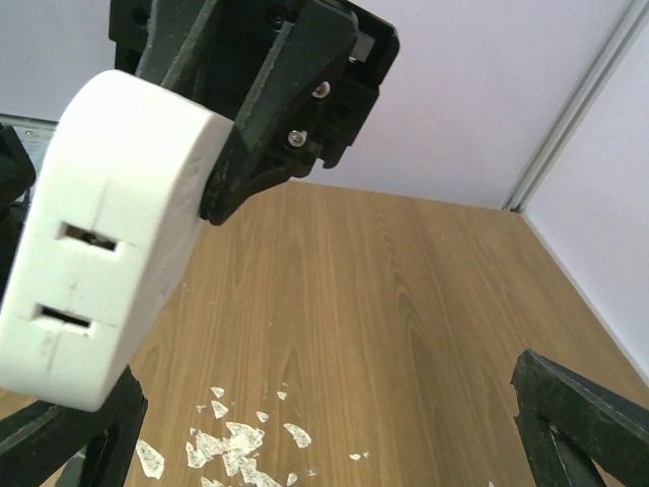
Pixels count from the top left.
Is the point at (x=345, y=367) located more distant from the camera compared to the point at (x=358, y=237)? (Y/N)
N.
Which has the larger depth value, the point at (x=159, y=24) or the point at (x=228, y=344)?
That would be the point at (x=228, y=344).
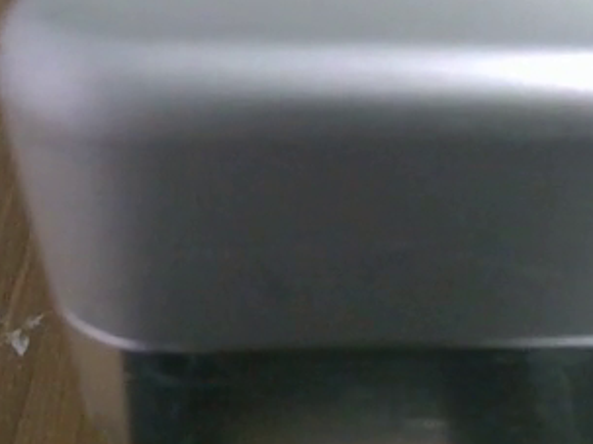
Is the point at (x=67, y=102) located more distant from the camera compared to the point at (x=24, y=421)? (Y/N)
N.
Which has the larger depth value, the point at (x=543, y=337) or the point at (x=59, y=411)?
That would be the point at (x=59, y=411).
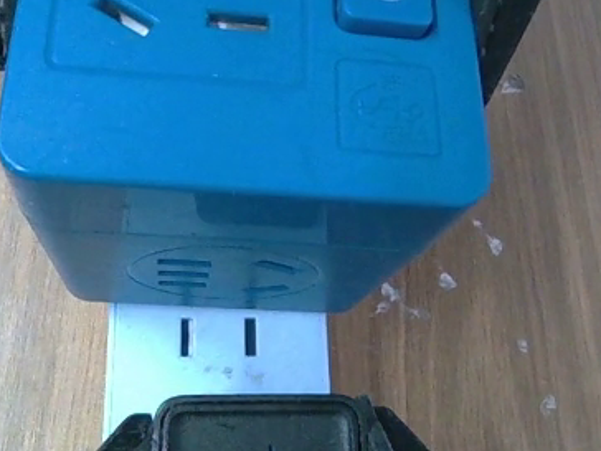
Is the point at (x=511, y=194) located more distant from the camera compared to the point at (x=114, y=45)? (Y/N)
Y.
